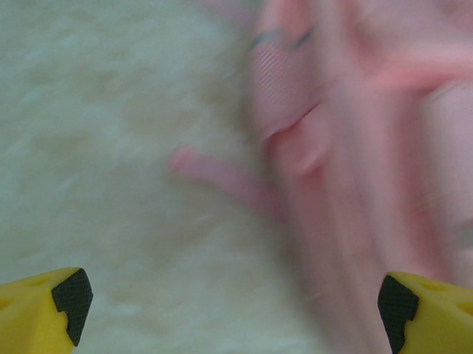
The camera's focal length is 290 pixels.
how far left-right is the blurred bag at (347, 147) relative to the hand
right 6.3 cm
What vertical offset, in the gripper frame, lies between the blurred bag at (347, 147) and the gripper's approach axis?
up 1.7 cm
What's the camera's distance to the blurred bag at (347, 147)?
16.1 cm
